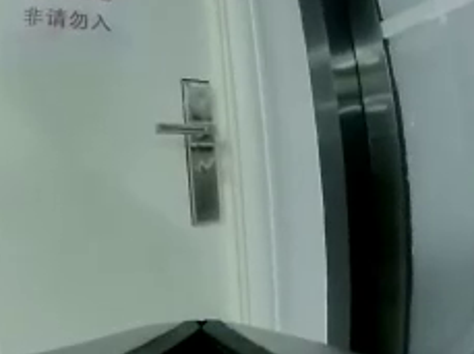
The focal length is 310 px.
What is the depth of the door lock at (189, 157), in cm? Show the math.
Actual size ≈ 33.3 cm
Endpoints: (183, 79), (195, 224)
Apparent size = √((195 - 183)² + (224 - 79)²) = 145 px
Distance = focal length · actual size / apparent size = 310 · 33.3 / 145 = 71.2 cm
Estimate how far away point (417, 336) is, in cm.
69.7
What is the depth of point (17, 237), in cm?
52.9
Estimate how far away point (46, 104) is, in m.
0.57
